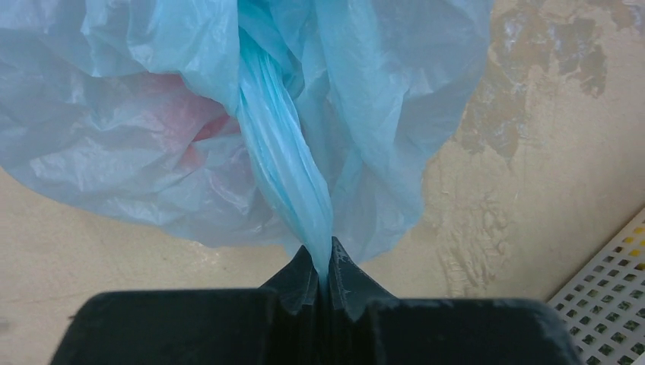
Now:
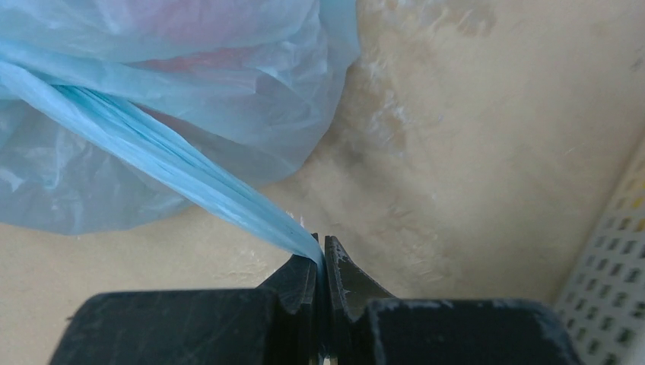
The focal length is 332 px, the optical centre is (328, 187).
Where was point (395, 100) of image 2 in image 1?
[521, 117]
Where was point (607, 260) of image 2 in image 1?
[618, 271]
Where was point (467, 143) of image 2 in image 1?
[551, 167]
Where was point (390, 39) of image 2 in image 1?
[537, 71]
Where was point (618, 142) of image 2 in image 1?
[631, 201]
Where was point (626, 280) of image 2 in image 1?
[643, 285]
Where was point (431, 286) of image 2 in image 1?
[488, 258]
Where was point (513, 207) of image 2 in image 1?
[558, 221]
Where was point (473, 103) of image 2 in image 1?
[567, 141]
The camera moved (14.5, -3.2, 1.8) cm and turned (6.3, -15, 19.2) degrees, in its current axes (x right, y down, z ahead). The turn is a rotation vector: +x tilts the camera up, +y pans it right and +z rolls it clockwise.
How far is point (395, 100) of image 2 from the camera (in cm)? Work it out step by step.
Match in image 1: (521, 117)
Lens distortion: small
With the camera's turn undone = (521, 117) rotated by (-6.3, 15, -19.2) degrees = (614, 58)
Parallax in x = 614 - 395 = 219 px
Pixels from centre = 614 - 328 = 286 px
Depth = (focal length * move right - pixels from centre * move ahead) / parallax = (332 * 14.5 - 286 * 1.8) / 219 = (4814 - 514.8) / 219 = 4299.2 / 219 = 19.6 cm
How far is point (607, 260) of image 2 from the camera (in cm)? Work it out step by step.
Match in image 1: (618, 271)
Lens distortion: small
With the camera's turn undone = (618, 271) rotated by (-6.3, 15, -19.2) degrees = (859, 189)
Parallax in x = 859 - 607 = 252 px
Pixels from centre = 859 - 328 = 531 px
Depth = (focal length * move right - pixels from centre * move ahead) / parallax = (332 * 14.5 - 531 * 1.8) / 252 = (4814 - 955.8) / 252 = 3858.2 / 252 = 15.3 cm
